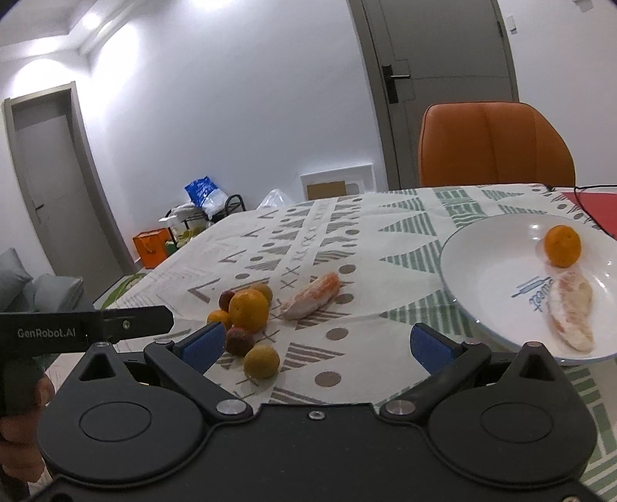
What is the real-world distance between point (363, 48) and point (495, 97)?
31.73 inches

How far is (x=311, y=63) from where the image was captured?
141.5 cm

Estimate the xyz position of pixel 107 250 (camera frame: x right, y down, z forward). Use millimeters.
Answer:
(-2034, -45, 2261)

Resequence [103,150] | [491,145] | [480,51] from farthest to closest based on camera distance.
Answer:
[103,150] > [480,51] > [491,145]

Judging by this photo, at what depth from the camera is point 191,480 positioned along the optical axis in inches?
1.33

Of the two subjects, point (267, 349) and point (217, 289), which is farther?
point (217, 289)

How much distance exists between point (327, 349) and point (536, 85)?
159.4cm

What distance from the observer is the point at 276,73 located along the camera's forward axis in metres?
1.49

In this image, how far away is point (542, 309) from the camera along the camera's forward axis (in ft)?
0.59

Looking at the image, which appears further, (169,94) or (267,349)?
(169,94)

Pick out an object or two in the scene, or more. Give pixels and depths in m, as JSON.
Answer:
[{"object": "white plate", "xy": [486, 267], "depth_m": 0.239}, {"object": "yellow-green fruit", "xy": [261, 361], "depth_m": 0.198}]

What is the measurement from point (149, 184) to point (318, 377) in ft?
8.18

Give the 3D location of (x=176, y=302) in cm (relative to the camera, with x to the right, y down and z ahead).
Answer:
(-17.3, 5.8, 32.3)

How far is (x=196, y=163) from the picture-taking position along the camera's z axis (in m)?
1.92

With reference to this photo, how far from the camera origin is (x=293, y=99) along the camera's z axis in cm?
155.4

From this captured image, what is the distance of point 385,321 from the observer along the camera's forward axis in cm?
22.9

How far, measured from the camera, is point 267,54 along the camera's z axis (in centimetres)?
142.9

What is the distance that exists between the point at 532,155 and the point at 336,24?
52.44 inches
